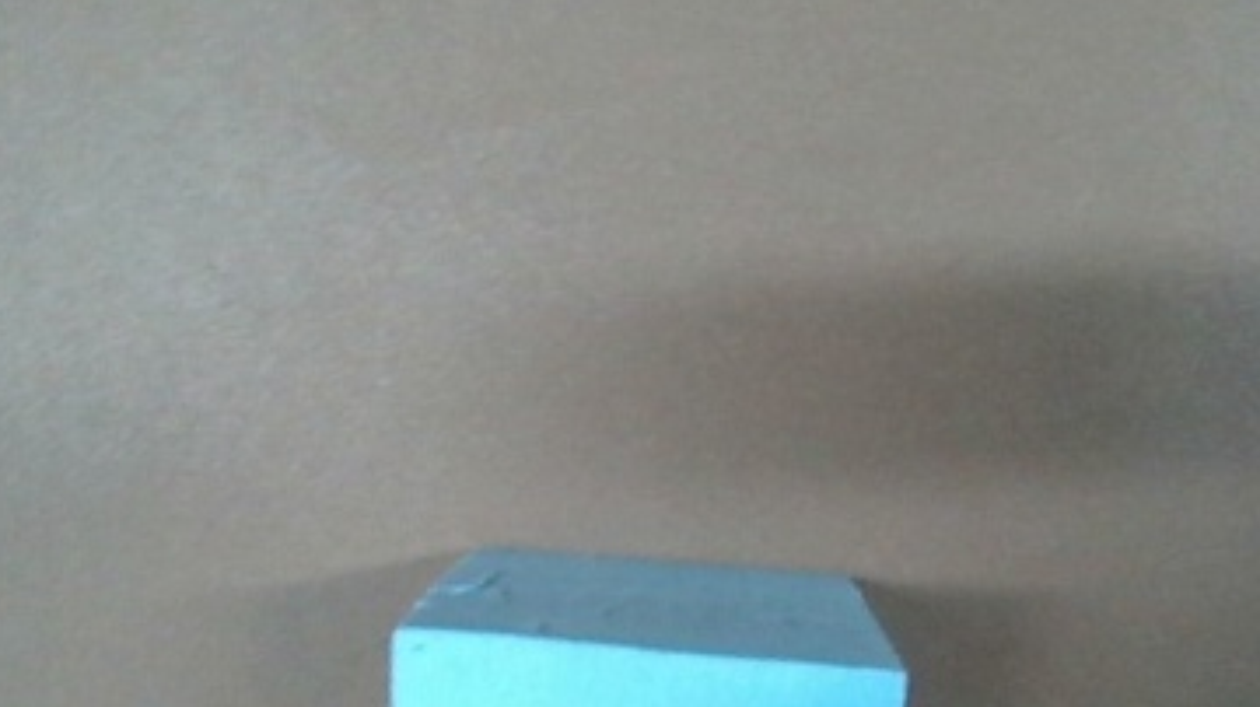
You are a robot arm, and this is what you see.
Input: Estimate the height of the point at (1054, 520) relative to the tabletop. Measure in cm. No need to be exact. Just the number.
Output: 0
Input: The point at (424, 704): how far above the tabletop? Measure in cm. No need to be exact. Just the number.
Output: 6
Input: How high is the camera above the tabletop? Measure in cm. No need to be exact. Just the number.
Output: 21
